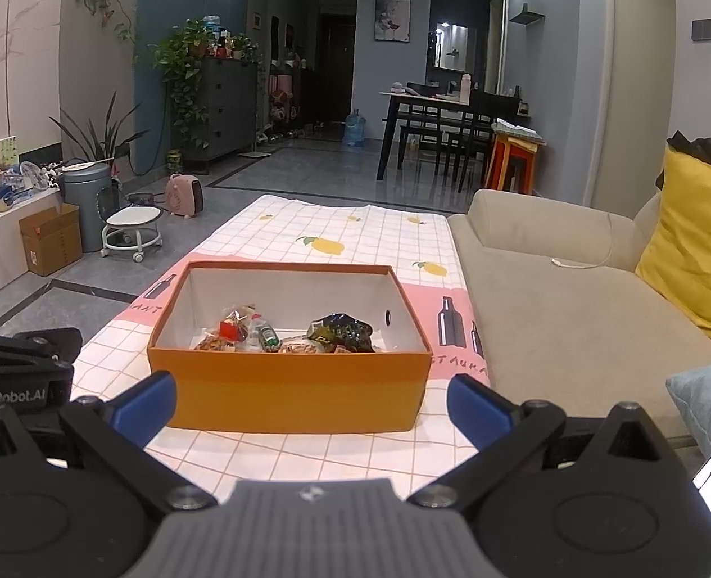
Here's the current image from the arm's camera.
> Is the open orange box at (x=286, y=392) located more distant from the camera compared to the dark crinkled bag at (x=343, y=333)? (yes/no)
no
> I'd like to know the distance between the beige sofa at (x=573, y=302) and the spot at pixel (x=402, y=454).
0.579m
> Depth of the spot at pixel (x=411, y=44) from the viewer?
4.518m
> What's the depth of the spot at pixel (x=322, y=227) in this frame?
1.050m
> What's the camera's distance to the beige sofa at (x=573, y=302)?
0.819m
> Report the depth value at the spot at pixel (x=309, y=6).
5.088m
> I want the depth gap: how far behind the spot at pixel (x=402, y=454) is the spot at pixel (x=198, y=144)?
2.546m
